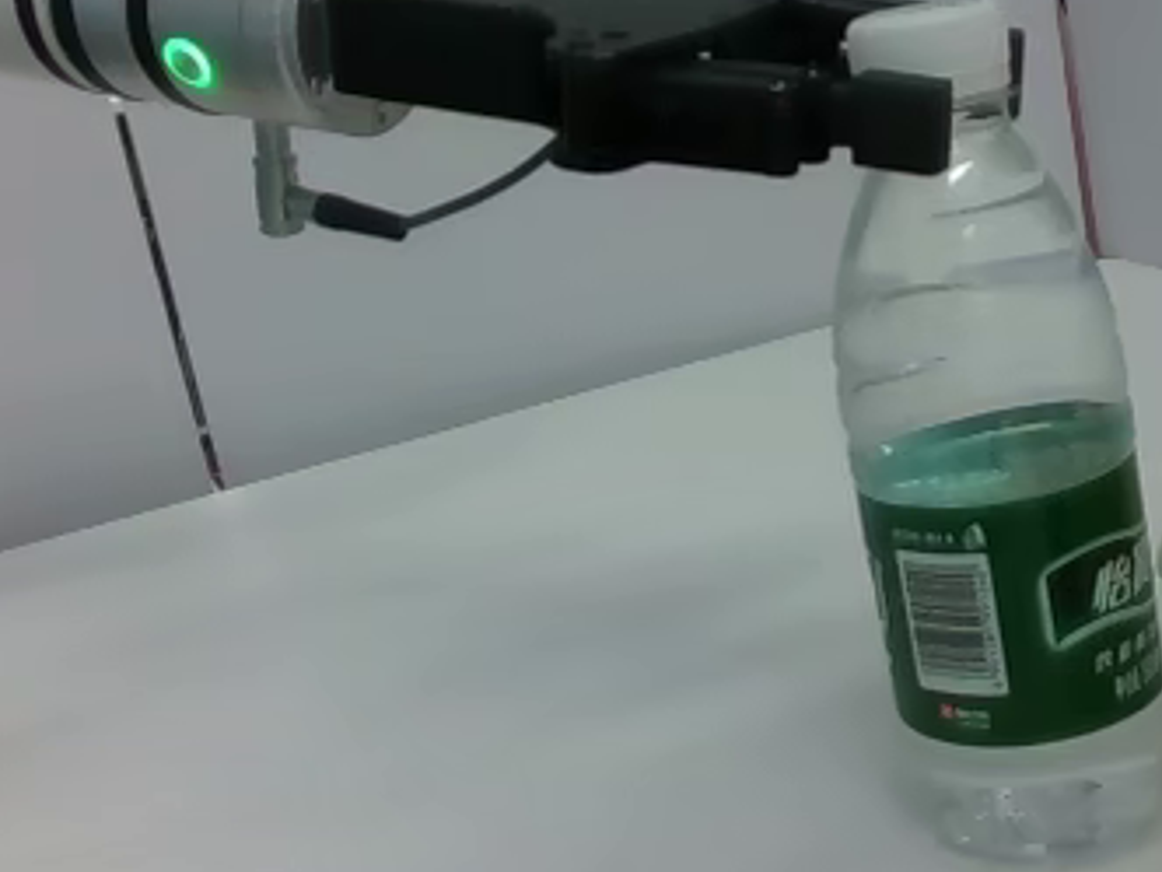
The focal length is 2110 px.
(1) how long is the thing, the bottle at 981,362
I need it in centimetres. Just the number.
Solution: 17.7
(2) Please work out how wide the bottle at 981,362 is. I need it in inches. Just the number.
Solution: 2.3
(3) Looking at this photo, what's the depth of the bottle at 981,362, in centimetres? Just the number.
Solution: 42.1
